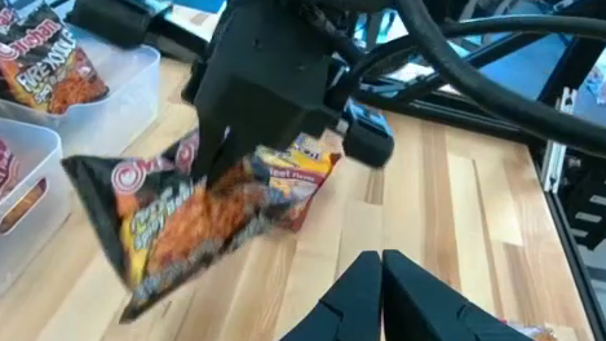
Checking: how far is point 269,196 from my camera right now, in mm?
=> It's about 308 millimetres away.
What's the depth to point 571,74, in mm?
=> I'd say 581 millimetres.
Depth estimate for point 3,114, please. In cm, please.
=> 47.0 centimetres, roughly.
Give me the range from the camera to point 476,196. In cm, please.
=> Around 53.9 centimetres.
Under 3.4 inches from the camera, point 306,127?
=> no
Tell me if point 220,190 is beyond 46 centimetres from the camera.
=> no
